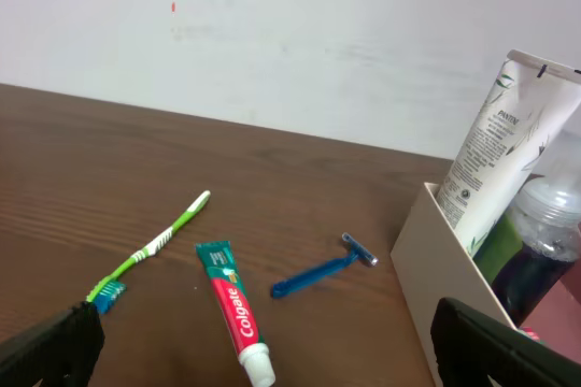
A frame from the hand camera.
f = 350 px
### Mirror the photo across its vertical centre line. From the bottle @ (527, 254), which way is the toothpaste tube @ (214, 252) now, left or right?
(1) right
(2) left
1

### Sliding the bottle @ (527, 254) toward the toothpaste tube? Push it right or left, as the camera sees it?
(1) left
(2) right
1

